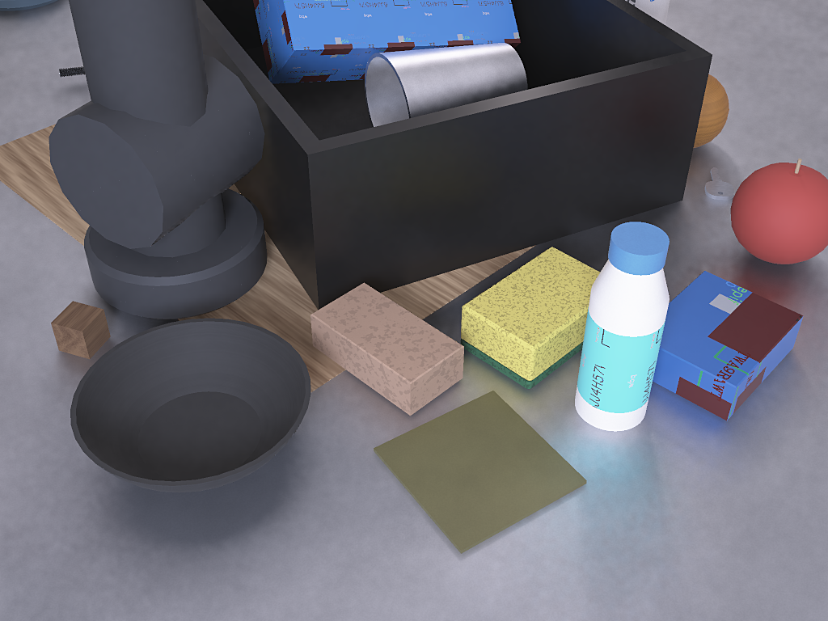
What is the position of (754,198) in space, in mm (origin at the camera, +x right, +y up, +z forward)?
(230, 76, 690)

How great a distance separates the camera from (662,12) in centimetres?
88.5

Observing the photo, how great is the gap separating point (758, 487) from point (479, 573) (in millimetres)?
167

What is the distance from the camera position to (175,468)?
56.7cm

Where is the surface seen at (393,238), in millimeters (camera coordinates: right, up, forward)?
(-14, 47, 669)

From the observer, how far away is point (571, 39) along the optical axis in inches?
32.78

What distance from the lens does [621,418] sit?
0.589 metres

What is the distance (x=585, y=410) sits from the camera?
1.958 ft

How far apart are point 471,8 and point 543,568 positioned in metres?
0.484

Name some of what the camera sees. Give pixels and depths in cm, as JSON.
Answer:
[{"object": "tile", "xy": [479, 470], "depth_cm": 56.9}, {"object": "bowl", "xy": [191, 404], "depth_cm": 60.5}]

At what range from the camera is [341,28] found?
2.537 feet

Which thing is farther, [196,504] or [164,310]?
[164,310]

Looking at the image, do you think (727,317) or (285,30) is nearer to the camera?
(727,317)

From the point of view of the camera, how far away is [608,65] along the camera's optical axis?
2.613 ft

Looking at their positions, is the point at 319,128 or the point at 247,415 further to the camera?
the point at 319,128

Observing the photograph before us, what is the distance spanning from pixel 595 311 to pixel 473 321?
9.7cm

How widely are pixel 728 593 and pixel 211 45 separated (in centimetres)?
50.3

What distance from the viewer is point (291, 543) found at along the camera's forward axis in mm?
533
